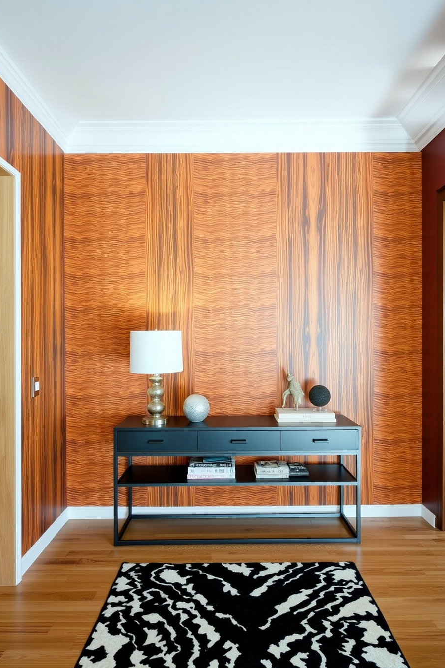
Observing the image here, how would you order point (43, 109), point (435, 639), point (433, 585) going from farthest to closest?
point (43, 109), point (433, 585), point (435, 639)

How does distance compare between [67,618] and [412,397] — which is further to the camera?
[412,397]

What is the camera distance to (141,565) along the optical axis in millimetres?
2707

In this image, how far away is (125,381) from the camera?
345 cm

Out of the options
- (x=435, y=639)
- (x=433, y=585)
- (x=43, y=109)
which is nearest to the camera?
(x=435, y=639)

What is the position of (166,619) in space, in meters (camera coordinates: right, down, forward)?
(-0.26, 1.31, 2.20)

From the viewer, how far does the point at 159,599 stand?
2.35m

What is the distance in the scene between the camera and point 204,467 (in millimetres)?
3059

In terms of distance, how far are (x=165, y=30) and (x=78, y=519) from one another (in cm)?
308

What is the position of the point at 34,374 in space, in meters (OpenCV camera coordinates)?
(-1.12, 0.24, 2.85)

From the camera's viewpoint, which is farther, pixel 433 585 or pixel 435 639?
pixel 433 585

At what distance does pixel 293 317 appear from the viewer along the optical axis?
3433 millimetres

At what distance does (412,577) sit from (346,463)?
3.25 feet

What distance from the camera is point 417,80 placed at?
109 inches

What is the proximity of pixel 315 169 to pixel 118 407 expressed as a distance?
222 centimetres

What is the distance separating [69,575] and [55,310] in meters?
1.62

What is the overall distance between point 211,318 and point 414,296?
1.46 metres

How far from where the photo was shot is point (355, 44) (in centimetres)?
242

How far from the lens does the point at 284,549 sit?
2.93m

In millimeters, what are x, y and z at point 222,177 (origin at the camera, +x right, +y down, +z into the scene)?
(2, -1119, 3439)

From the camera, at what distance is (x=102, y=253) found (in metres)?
3.45

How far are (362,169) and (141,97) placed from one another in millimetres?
1592
